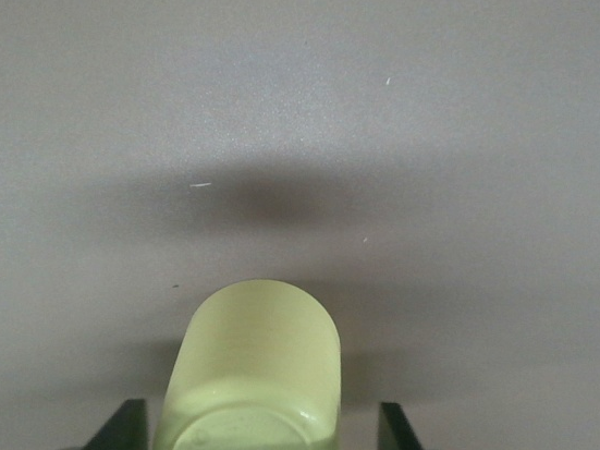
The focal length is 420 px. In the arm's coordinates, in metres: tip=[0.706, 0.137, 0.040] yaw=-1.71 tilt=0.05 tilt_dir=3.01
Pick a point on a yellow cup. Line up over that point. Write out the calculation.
Yellow cup: pixel (253, 406)
Spot straight below the gripper: (266, 414)
Error right in the picture: about 0.000 m
Error up in the picture: about 0.025 m
Picture right, in the arm's axes = (cos(yaw), sin(yaw)) = (cos(-1.71), sin(-1.71)) = (-0.139, -0.990)
Picture up, in the arm's axes = (-sin(yaw), cos(yaw)) = (0.990, -0.139)
Move = error right * picture right + error up * picture up = 0.000 * (-0.139, -0.990) + 0.025 * (0.990, -0.139) = (0.025, -0.003) m
New position = tip + move = (0.706, 0.137) + (0.025, -0.003) = (0.731, 0.134) m
Distance to move = sqrt(0.025^2 + (-0.003)^2) = 0.025 m
Lined up before moving (within 0.02 m)? 0.025 >= 0.02, so no
